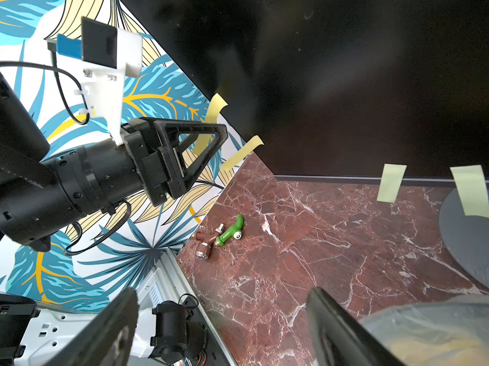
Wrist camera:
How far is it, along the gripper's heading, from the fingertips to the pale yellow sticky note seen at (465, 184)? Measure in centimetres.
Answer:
12.5cm
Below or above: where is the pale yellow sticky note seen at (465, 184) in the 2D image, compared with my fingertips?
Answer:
above
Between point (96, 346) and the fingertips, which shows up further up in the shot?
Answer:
the fingertips
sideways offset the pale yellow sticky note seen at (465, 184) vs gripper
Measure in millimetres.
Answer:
248mm right
